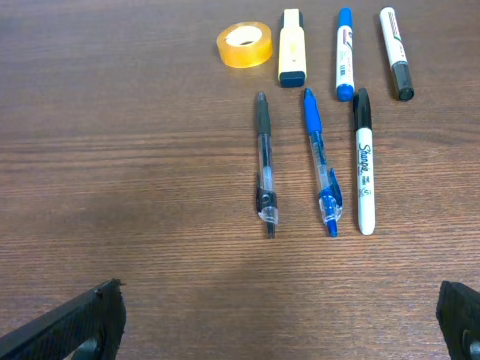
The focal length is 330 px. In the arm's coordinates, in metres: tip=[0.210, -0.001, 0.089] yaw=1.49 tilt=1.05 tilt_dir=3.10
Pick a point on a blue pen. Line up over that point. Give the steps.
Blue pen: at (319, 159)
Where the gripper would land: (297, 351)
Offset right in the image ~ 0.018 m
Offset up in the image ~ 0.127 m
Image right, in the arm's axes = (cos(yaw), sin(yaw)) = (cos(1.49), sin(1.49)) = (0.081, 0.997)
Image up, in the arm's axes = (-sin(yaw), cos(yaw)) = (-0.997, 0.081)
Move = offset right * image right + offset up * image up = 0.018 * (0.081, 0.997) + 0.127 * (-0.997, 0.081) = (-0.125, 0.028) m
Target = tip + move = (0.210, -0.001) + (-0.125, 0.028) = (0.085, 0.027) m
Length of the move = sqrt((-0.125)**2 + 0.028**2) = 0.128 m
Already lined up (within 0.02 m)? 0.128 >= 0.02, so no
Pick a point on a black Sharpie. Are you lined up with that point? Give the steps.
Black Sharpie: at (364, 159)
Where the gripper would land: (297, 351)
Offset right in the image ~ 0.050 m
Offset up in the image ~ 0.122 m
Image right, in the arm's axes = (cos(yaw), sin(yaw)) = (cos(1.49), sin(1.49)) = (0.081, 0.997)
Image up, in the arm's axes = (-sin(yaw), cos(yaw)) = (-0.997, 0.081)
Move = offset right * image right + offset up * image up = 0.050 * (0.081, 0.997) + 0.122 * (-0.997, 0.081) = (-0.118, 0.060) m
Target = tip + move = (0.210, -0.001) + (-0.118, 0.060) = (0.092, 0.059) m
Length of the move = sqrt((-0.118)**2 + 0.060**2) = 0.132 m
Lined up (within 0.02 m)? 0.132 >= 0.02, so no
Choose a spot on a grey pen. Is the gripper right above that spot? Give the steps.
Grey pen: at (264, 164)
Where the gripper would land: (297, 351)
Offset right in the image ~ -0.023 m
Offset up in the image ~ 0.126 m
Image right, in the arm's axes = (cos(yaw), sin(yaw)) = (cos(1.49), sin(1.49)) = (0.081, 0.997)
Image up, in the arm's axes = (-sin(yaw), cos(yaw)) = (-0.997, 0.081)
Move = offset right * image right + offset up * image up = -0.023 * (0.081, 0.997) + 0.126 * (-0.997, 0.081) = (-0.127, -0.013) m
Target = tip + move = (0.210, -0.001) + (-0.127, -0.013) = (0.083, -0.014) m
Length of the move = sqrt((-0.127)**2 + (-0.013)**2) = 0.128 m
Lined up (within 0.02 m)? 0.128 >= 0.02, so no
